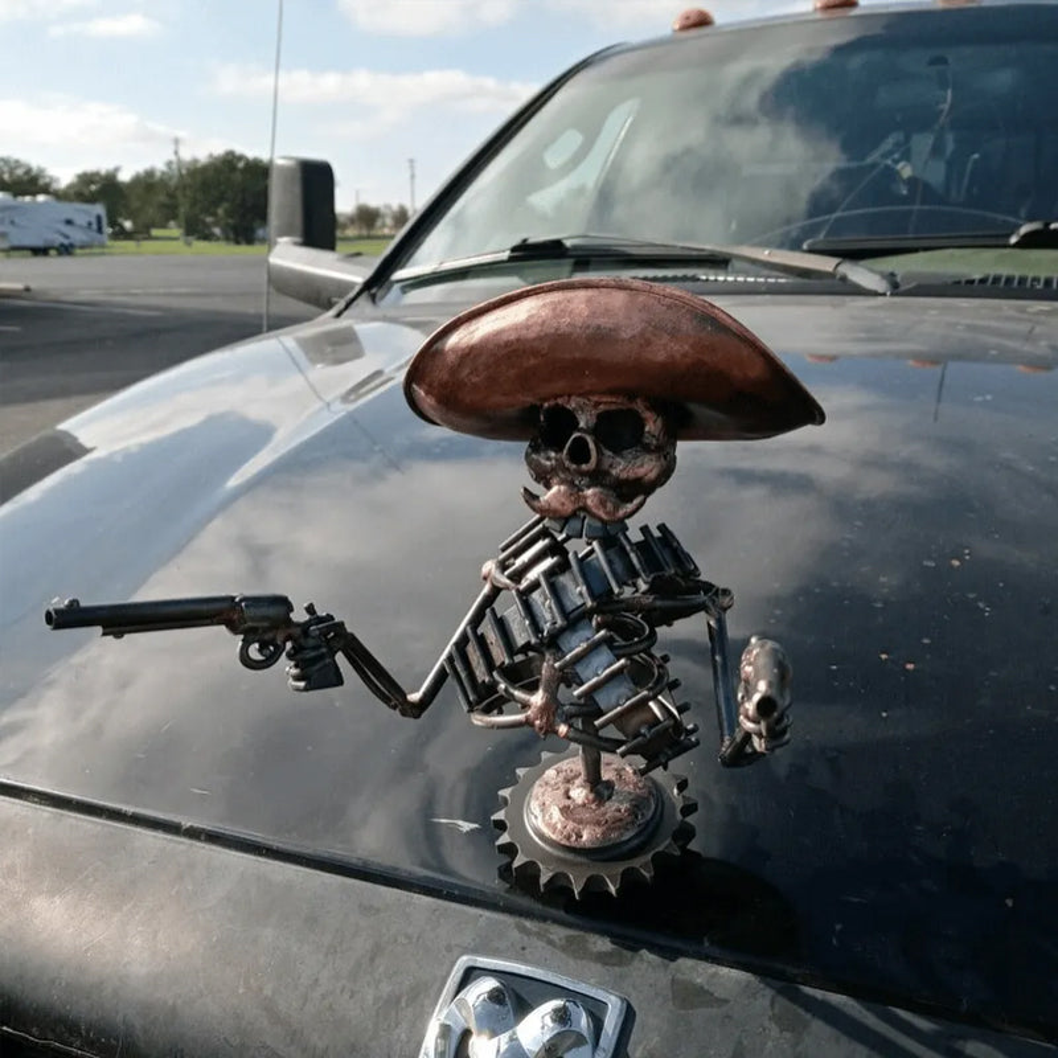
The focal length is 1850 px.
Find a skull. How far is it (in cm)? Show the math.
Pixel: (598, 456)
Edge pixels: (530, 474), (675, 437)
Apparent span = √((675 − 530)² + (474 − 437)²) = 150 px
Actual span ≈ 9.2 cm
Distance from the camera = focal length × actual span / apparent span = 1850 × 9.2 / 150 = 113.5 cm
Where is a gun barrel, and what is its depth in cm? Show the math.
Pixel: (173, 614)
Edge pixels: (44, 619), (292, 609)
Apparent span = √((292 − 44)² + (619 − 609)²) = 248 px
Actual span ≈ 16.0 cm
Distance from the camera = focal length × actual span / apparent span = 1850 × 16.0 / 248 = 119.4 cm
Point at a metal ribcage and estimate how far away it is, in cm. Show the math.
Pixel: (578, 638)
Edge pixels: (499, 569), (694, 741)
Apparent span = √((694 − 499)² + (741 − 569)²) = 260 px
Actual span ≈ 16.6 cm
Distance from the camera = focal length × actual span / apparent span = 1850 × 16.6 / 260 = 118.1 cm
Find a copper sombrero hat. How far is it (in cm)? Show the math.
Pixel: (603, 361)
Edge pixels: (417, 353), (810, 393)
Apparent span = √((810 − 417)² + (393 − 353)²) = 395 px
Actual span ≈ 23.6 cm
Distance from the camera = focal length × actual span / apparent span = 1850 × 23.6 / 395 = 110.5 cm
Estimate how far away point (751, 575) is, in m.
1.457
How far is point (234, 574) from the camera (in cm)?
157.4
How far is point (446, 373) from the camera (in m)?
1.161
